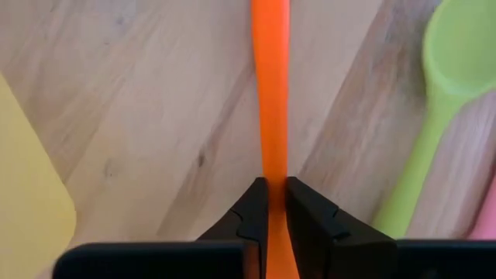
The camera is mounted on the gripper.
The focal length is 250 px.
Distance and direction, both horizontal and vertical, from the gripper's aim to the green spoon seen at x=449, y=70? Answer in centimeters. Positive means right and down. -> [+8.3, -4.7]
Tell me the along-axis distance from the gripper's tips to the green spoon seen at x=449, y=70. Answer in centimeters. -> 2.4
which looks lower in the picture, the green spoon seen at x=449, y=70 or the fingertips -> the fingertips
